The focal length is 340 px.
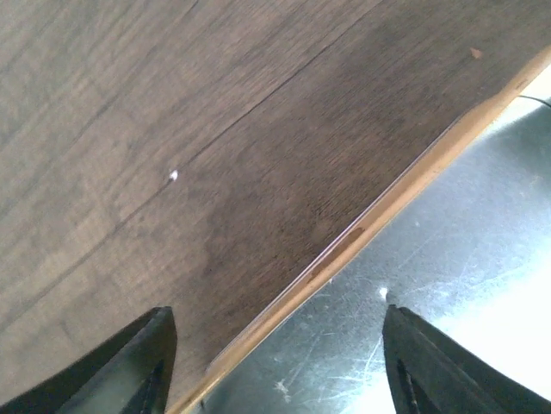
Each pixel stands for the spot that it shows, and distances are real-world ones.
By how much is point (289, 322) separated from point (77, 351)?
103mm

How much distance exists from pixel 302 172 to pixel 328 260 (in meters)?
0.038

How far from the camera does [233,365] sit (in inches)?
5.65

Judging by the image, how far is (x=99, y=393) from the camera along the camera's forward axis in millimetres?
61

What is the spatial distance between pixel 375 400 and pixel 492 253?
72 mm

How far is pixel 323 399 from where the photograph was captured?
133 mm

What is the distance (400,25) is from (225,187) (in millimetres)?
99

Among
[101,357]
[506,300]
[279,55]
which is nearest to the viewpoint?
[101,357]

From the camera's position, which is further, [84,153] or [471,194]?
[84,153]

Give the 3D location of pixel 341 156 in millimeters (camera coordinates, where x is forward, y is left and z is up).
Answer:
(139, -28, 21)

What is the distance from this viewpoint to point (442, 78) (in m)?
0.133

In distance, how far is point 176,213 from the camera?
151mm

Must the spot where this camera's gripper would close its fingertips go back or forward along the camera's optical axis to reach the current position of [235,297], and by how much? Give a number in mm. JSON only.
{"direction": "forward", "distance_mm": 50}

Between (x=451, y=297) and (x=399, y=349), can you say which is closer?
(x=399, y=349)

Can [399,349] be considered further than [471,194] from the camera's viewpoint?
No

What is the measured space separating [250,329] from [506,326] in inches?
3.88

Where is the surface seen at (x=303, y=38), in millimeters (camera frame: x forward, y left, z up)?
(145, -13, 73)

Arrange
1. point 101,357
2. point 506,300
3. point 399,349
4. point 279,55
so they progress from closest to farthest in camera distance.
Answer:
point 101,357 → point 399,349 → point 506,300 → point 279,55

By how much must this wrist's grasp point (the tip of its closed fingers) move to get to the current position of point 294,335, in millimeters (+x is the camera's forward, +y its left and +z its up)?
(43, -7, -18)

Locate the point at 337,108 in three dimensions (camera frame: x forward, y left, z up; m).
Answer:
(0.140, -0.027, 0.041)

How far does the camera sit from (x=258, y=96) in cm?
14.7

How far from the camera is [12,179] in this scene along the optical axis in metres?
0.169

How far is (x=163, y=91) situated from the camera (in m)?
0.156

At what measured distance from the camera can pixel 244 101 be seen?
0.486ft

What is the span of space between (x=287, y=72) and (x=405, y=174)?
0.066 m

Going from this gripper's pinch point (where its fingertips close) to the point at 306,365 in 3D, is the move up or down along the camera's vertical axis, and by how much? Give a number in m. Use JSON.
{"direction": "down", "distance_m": 0.030}

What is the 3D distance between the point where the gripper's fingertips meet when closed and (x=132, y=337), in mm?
39
